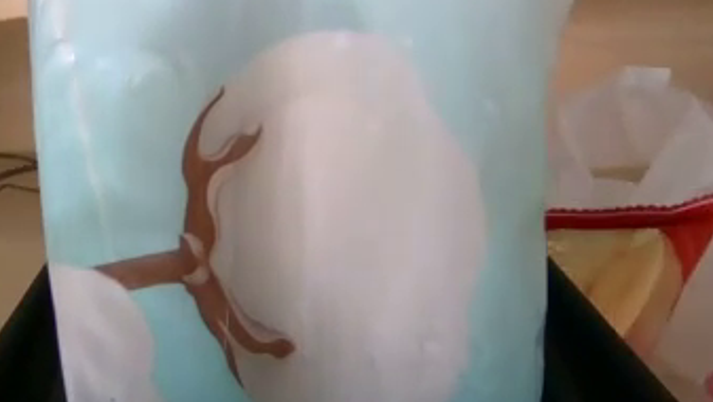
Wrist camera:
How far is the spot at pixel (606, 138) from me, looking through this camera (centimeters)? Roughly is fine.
That's 28 centimeters.
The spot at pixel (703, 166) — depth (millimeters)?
I'd say 259 millimeters.
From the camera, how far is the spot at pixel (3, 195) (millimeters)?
The depth is 590 millimeters.
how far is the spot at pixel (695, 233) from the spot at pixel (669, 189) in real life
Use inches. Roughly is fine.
They're about 2 inches apart.
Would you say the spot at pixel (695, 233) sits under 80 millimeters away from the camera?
No.
